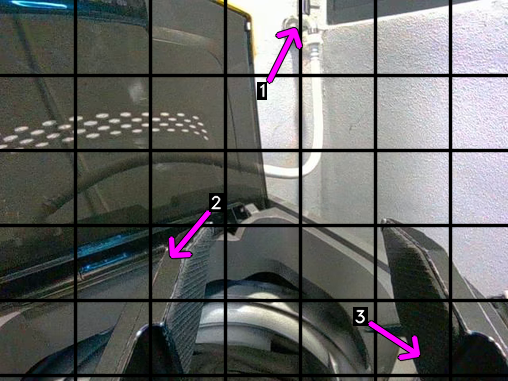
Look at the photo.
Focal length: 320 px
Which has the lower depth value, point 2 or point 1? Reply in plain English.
That's point 2.
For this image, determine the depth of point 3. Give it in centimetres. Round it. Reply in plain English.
8 cm or so.
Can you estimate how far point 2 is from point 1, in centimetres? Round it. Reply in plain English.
About 64 cm apart.
